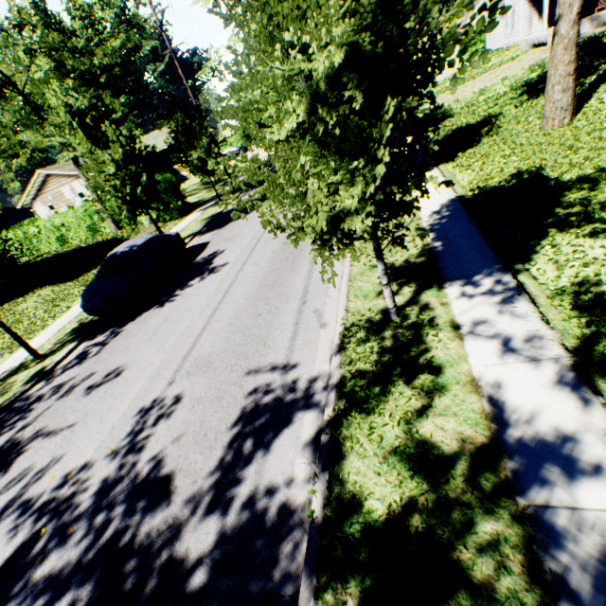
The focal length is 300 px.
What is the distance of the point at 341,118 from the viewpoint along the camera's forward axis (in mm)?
2561

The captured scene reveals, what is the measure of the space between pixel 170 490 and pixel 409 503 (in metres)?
3.34

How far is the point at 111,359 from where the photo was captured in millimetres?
8312

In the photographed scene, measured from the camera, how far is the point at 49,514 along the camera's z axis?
15.7 feet

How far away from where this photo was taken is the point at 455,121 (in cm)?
1641

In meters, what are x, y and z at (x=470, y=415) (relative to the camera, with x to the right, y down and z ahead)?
(2.06, 1.39, 3.74)

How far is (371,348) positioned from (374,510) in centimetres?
242

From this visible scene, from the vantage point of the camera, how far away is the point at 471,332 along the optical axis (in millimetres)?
4766

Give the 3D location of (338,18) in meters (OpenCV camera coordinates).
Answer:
(0.32, -2.58, 2.75)

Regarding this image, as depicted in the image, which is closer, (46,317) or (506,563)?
(506,563)

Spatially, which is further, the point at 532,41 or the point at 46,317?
the point at 532,41

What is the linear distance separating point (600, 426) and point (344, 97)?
441cm

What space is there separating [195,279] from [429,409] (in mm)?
9296

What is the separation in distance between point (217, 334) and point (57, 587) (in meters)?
4.71

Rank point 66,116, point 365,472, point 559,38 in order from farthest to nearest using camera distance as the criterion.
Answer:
point 66,116, point 559,38, point 365,472

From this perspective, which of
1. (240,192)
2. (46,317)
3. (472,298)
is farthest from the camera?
(240,192)

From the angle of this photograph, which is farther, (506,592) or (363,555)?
(363,555)

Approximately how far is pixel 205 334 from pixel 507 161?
34.7 ft

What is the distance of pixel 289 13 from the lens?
217 centimetres

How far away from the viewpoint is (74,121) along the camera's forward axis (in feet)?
40.8

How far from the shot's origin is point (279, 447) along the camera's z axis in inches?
173

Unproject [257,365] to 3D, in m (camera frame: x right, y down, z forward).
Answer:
(-0.91, 1.25, 6.03)

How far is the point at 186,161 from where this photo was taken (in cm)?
1986
